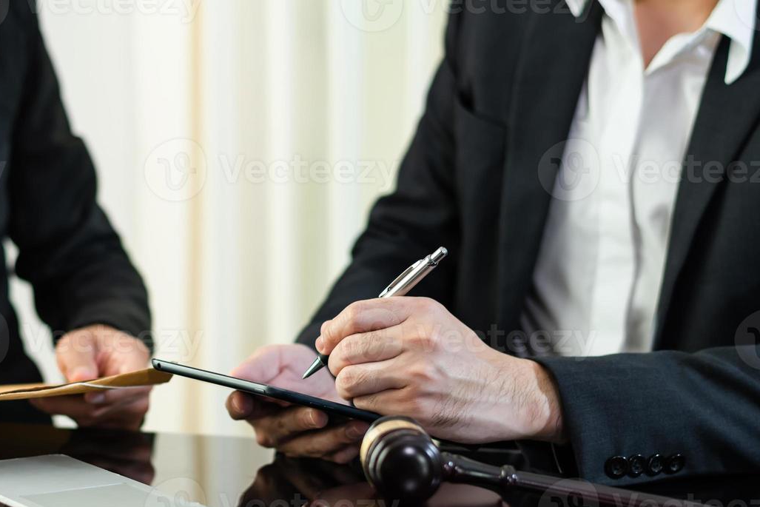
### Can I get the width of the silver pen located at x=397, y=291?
0.5 in

